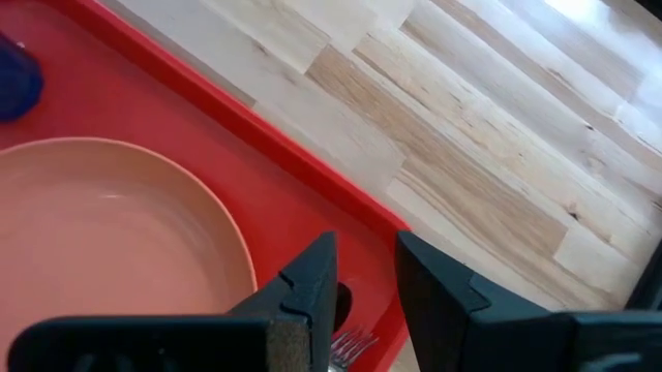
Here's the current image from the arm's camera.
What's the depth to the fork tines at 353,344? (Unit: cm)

28.5 centimetres.

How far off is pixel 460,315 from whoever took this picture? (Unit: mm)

62 millimetres.

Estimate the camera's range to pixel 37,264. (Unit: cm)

25.9 centimetres.

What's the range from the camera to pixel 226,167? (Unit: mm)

286 millimetres.

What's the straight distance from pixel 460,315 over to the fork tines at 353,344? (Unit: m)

0.248 metres.

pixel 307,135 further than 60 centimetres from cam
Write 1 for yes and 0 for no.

0

